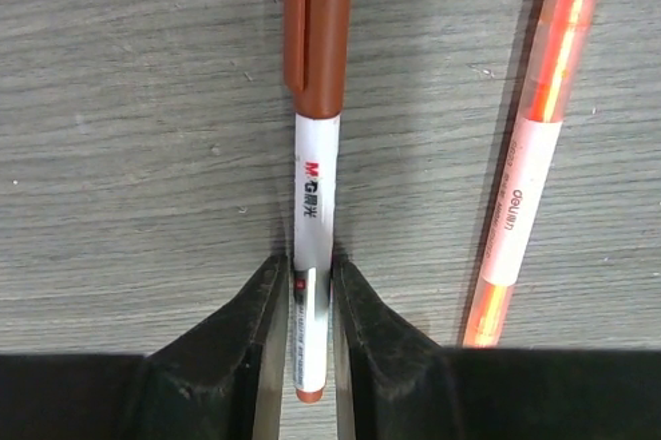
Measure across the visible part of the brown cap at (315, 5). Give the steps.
Physical size ~ 1.3 cm
Edges: (285, 3), (349, 8)
Size in pixels = sqrt((349 - 285)**2 + (8 - 3)**2) = 64 px
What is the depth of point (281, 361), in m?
0.14
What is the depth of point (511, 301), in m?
0.16
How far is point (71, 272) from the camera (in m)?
0.15
